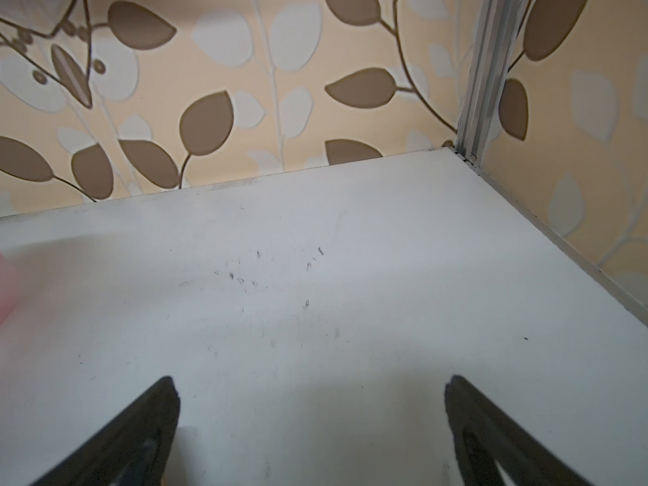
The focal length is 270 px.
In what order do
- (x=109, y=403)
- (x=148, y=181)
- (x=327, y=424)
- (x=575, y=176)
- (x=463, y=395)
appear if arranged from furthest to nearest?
(x=148, y=181)
(x=575, y=176)
(x=109, y=403)
(x=327, y=424)
(x=463, y=395)

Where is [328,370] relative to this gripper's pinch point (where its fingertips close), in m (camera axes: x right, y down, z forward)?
(0.009, 0.038, 0.105)

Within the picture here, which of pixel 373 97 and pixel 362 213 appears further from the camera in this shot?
pixel 373 97

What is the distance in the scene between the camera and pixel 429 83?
42.3cm

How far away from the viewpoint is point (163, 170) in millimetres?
462

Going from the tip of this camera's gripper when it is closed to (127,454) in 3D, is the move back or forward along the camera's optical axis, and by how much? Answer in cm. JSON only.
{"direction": "back", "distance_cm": 2.6}

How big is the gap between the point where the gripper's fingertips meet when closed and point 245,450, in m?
0.111

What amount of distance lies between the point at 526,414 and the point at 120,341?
12.18 inches

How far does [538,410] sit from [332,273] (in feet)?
0.554

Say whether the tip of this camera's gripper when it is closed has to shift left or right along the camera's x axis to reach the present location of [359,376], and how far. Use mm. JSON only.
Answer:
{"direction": "right", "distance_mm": 30}

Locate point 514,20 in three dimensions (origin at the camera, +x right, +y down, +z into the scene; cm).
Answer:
(24.7, -27.3, 36.1)

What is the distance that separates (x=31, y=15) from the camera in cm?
32.7

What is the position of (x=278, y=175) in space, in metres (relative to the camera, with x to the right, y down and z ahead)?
(-0.076, -0.106, 0.447)

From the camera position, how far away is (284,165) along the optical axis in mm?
478

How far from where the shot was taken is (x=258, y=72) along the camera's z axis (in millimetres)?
392

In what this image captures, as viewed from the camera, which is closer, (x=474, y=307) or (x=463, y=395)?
(x=463, y=395)

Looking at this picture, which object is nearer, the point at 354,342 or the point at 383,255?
the point at 354,342

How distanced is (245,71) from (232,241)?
0.797 ft

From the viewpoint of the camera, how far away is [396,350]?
0.207 metres

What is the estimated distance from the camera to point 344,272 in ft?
0.884

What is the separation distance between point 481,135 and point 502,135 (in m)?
0.033

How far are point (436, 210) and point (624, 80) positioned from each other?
19.0 centimetres

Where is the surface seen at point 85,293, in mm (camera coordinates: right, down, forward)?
(-263, 51, 287)

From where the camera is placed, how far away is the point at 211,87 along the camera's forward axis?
39.7cm

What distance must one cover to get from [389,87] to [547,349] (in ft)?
1.223

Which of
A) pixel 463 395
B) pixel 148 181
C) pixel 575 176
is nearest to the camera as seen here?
pixel 463 395

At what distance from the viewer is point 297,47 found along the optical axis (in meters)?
0.378
